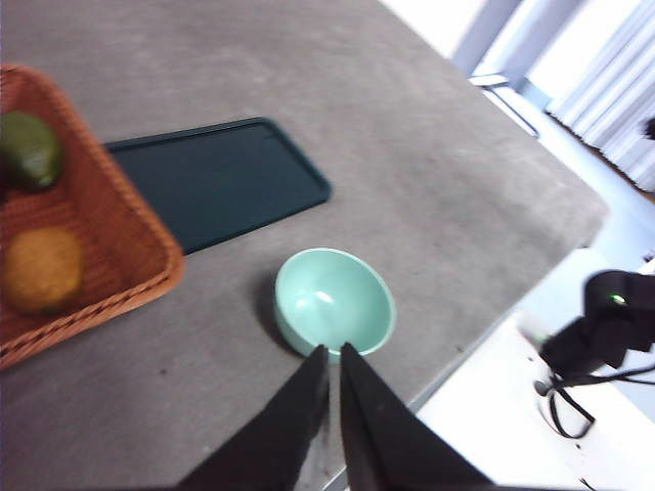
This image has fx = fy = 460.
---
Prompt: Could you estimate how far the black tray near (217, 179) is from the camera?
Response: The distance from the camera to the black tray near (217, 179) is 21.8 inches.

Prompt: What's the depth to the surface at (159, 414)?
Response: From where the picture was taken, the surface at (159, 414) is about 14.5 inches away.

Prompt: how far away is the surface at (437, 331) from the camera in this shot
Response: From the viewpoint of this photo, the surface at (437, 331) is 21.2 inches away.

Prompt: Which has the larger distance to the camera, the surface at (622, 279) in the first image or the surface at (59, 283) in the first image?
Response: When the surface at (622, 279) in the first image and the surface at (59, 283) in the first image are compared by camera distance, the farther is the surface at (622, 279) in the first image.

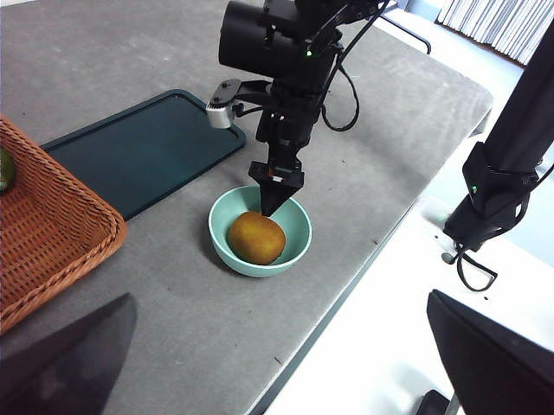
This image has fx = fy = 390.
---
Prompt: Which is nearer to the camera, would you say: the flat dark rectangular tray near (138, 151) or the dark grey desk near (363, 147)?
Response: Looking at the flat dark rectangular tray near (138, 151) and the dark grey desk near (363, 147), what sits nearer the lens is the flat dark rectangular tray.

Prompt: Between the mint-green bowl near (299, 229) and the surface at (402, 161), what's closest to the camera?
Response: From the camera's viewpoint, the closer of the mint-green bowl near (299, 229) and the surface at (402, 161) is the mint-green bowl near (299, 229).

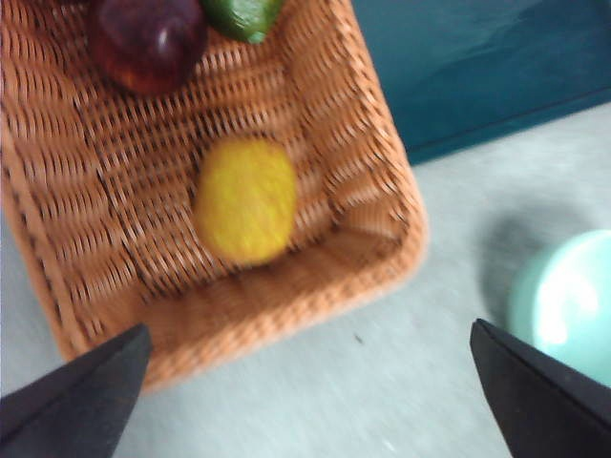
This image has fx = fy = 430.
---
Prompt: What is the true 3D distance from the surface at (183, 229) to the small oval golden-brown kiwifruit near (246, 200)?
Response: The surface at (183, 229) and the small oval golden-brown kiwifruit near (246, 200) sit about 2.4 inches from each other.

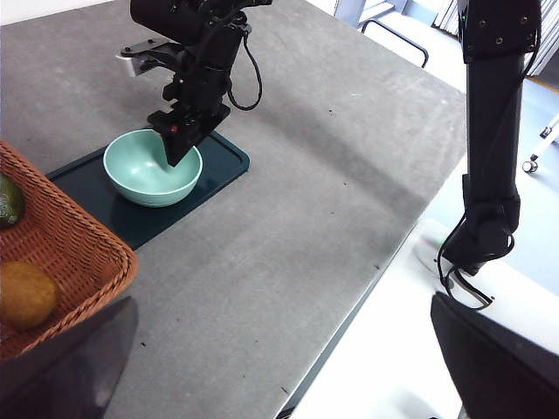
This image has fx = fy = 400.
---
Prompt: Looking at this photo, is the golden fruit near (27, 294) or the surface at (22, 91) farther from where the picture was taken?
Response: Measured from the camera, the farther of the golden fruit near (27, 294) and the surface at (22, 91) is the surface at (22, 91).

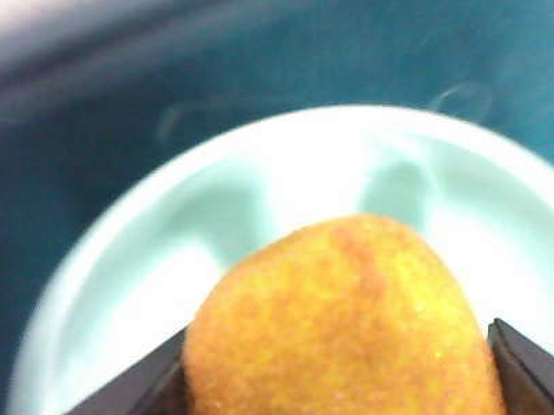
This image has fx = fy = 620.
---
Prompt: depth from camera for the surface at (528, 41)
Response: The camera's distance to the surface at (528, 41) comes out to 6.5 inches.

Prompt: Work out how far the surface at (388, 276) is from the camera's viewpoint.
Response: The surface at (388, 276) has a depth from the camera of 4.2 inches.

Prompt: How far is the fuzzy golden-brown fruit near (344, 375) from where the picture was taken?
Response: From the lens, the fuzzy golden-brown fruit near (344, 375) is about 4.0 inches away.

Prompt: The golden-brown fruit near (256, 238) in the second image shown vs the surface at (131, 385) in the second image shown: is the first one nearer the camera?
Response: no

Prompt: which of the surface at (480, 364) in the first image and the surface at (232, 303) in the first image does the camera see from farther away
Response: Out of the surface at (480, 364) in the first image and the surface at (232, 303) in the first image, the one further from the camera is the surface at (480, 364) in the first image.

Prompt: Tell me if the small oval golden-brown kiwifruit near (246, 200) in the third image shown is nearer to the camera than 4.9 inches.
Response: no

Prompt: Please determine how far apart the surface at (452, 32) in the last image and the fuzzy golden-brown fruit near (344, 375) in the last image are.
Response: A string stretched from the surface at (452, 32) in the last image to the fuzzy golden-brown fruit near (344, 375) in the last image would measure 4.2 inches.

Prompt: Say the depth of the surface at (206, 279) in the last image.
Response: The distance from the camera to the surface at (206, 279) in the last image is 6.7 inches.

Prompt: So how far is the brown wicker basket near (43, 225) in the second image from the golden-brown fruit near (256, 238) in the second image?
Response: Taking depth into account, the brown wicker basket near (43, 225) in the second image and the golden-brown fruit near (256, 238) in the second image are 9.3 inches apart.

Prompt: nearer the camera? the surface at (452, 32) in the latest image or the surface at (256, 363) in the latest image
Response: Between the surface at (452, 32) in the latest image and the surface at (256, 363) in the latest image, the one closer to the camera is the surface at (256, 363) in the latest image.

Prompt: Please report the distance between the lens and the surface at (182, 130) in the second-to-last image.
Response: Seen from the camera, the surface at (182, 130) in the second-to-last image lies at a depth of 19.8 inches.

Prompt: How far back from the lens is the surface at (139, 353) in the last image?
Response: From the lens, the surface at (139, 353) in the last image is about 6.8 inches away.

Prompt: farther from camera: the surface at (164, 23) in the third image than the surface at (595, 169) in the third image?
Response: no

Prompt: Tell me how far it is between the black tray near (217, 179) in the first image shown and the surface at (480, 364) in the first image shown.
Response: A straight line from the black tray near (217, 179) in the first image shown to the surface at (480, 364) in the first image shown would be 14.7 inches long.

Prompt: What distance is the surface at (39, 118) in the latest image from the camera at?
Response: Looking through the camera, the surface at (39, 118) in the latest image is about 6.6 inches away.

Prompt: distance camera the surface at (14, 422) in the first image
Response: Along the camera's viewing axis, the surface at (14, 422) in the first image is 12.9 inches out.

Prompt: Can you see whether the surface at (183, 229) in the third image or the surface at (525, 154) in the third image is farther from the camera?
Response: Ranking the surface at (183, 229) in the third image and the surface at (525, 154) in the third image by depth, the farther comes out as the surface at (525, 154) in the third image.

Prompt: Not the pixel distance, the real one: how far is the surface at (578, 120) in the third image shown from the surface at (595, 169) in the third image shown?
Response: The direct distance between the surface at (578, 120) in the third image shown and the surface at (595, 169) in the third image shown works out to 1.6 inches.

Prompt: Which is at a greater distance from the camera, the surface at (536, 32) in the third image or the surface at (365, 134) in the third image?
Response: Of the two, the surface at (536, 32) in the third image and the surface at (365, 134) in the third image, the farther is the surface at (536, 32) in the third image.

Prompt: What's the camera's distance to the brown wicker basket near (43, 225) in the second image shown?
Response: The brown wicker basket near (43, 225) in the second image shown has a depth from the camera of 17.4 inches.

